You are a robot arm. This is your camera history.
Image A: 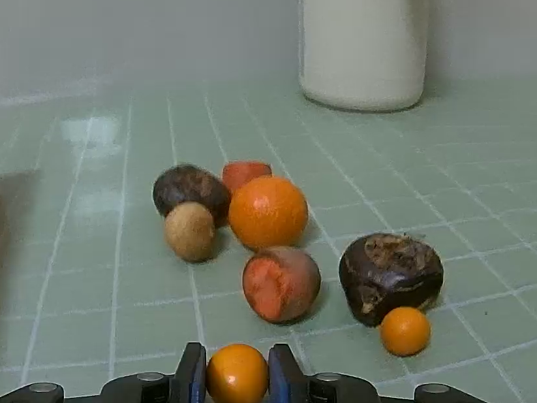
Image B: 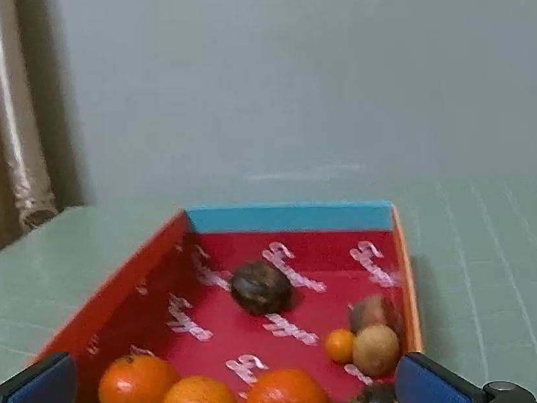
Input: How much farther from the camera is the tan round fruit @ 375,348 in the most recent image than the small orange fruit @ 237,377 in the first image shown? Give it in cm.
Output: 10 cm.
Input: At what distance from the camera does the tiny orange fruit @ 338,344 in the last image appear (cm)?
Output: 26 cm.
